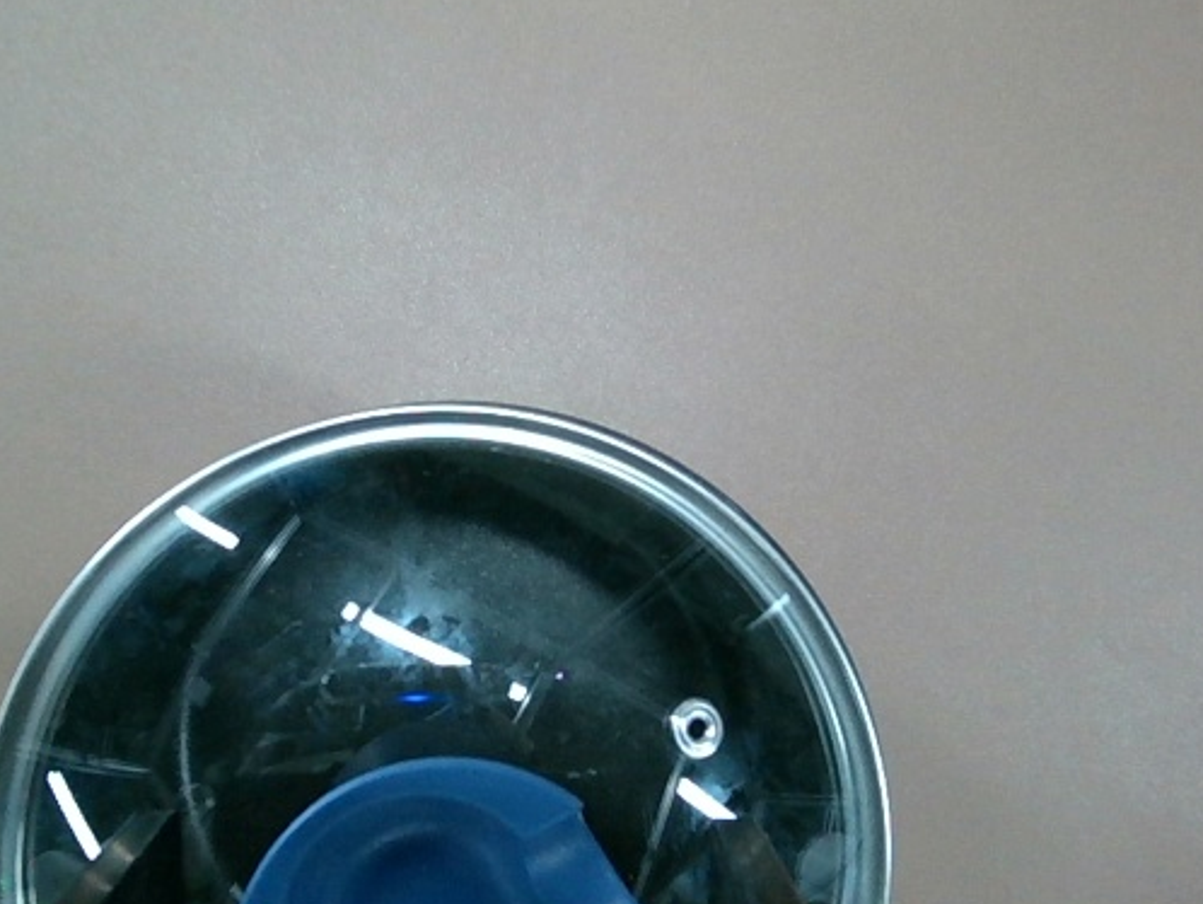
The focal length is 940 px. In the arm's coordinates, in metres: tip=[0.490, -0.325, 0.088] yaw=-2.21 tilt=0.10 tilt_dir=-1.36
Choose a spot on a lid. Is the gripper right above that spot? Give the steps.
Lid: pixel (433, 581)
Going straight down, the gripper lands at: (448, 838)
Error right in the image ~ -0.003 m
Error up in the image ~ 0.041 m
Image right, in the arm's axes = (cos(yaw), sin(yaw)) = (cos(-2.21), sin(-2.21)) = (-0.597, -0.803)
Image up, in the arm's axes = (-sin(yaw), cos(yaw)) = (0.803, -0.597)
Move = error right * image right + error up * image up = -0.003 * (-0.597, -0.803) + 0.041 * (0.803, -0.597) = (0.035, -0.022) m
New position = tip + move = (0.490, -0.325) + (0.035, -0.022) = (0.525, -0.347) m
Distance to move = sqrt(0.035**2 + (-0.022)**2) = 0.041 m
Lined up (within 0.02 m)? 0.041 >= 0.02, so no
